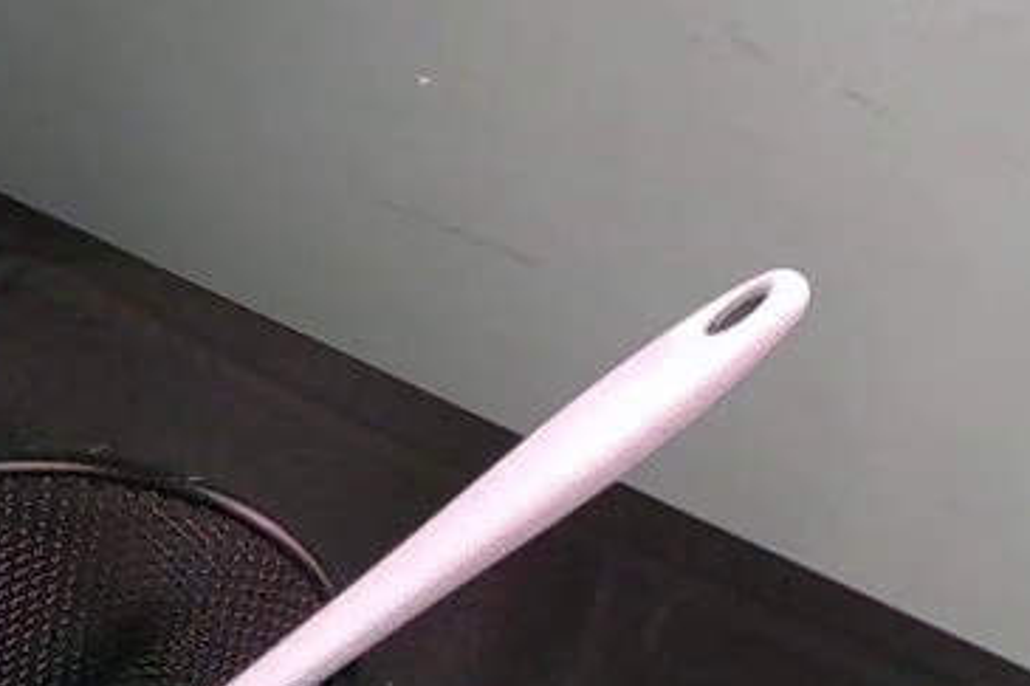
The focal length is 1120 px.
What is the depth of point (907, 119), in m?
0.654
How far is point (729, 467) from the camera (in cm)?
77.4
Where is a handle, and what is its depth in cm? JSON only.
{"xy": [692, 365], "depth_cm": 15.8}
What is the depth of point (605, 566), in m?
0.394
